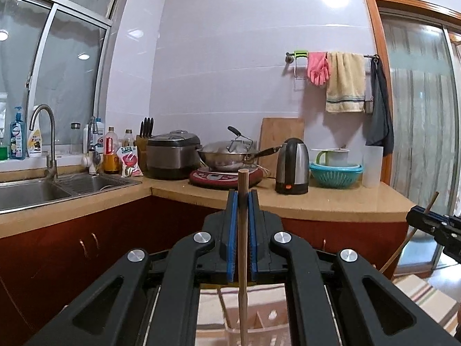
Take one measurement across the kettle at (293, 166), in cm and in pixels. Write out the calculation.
Actual span ~ 13.7 cm
Edges: (276, 165), (308, 167)
Span in pixels = sqrt((308 - 276)**2 + (167 - 165)**2) = 32 px
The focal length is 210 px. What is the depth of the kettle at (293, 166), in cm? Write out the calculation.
Distance = focal length * actual span / span in pixels = 210 * 13.7 / 32 = 89.9 cm
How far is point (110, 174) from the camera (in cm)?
103.2
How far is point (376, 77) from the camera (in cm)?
101.3
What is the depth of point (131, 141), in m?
1.163
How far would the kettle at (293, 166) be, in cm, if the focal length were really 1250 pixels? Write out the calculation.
Distance = focal length * actual span / span in pixels = 1250 * 13.7 / 32 = 535.2 cm
